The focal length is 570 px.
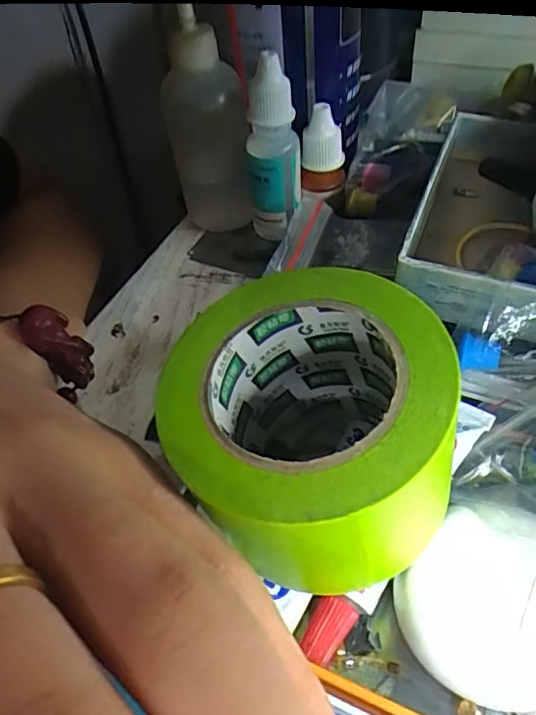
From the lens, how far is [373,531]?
0.368 feet

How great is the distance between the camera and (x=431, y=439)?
0.107 meters

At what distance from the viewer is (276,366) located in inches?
6.03

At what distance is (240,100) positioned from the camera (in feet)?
0.762

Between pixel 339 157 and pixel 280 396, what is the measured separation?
5.34 inches

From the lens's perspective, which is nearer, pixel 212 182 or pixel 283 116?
pixel 283 116

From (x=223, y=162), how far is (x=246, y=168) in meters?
0.011

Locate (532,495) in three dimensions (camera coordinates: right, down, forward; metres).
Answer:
(0.071, 0.037, 0.152)

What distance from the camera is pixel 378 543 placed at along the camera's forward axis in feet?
0.388

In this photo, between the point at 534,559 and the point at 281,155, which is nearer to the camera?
the point at 534,559

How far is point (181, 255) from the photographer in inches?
10.42

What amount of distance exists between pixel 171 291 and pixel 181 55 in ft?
0.309

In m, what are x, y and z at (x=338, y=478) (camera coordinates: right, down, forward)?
(0.013, 0.023, 0.108)

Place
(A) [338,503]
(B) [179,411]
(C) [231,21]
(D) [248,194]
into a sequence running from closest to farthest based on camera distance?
(A) [338,503]
(B) [179,411]
(C) [231,21]
(D) [248,194]

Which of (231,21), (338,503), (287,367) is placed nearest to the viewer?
(338,503)

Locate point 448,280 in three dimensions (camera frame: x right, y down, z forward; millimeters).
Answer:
(53, -23, 166)

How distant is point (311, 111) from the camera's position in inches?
9.57

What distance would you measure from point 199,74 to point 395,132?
0.285 feet

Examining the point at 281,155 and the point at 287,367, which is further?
the point at 281,155

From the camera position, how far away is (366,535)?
113mm

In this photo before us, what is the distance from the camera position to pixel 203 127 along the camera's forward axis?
239mm

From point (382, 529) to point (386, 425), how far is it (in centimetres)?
2.1

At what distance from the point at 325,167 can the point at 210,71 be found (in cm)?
6.2
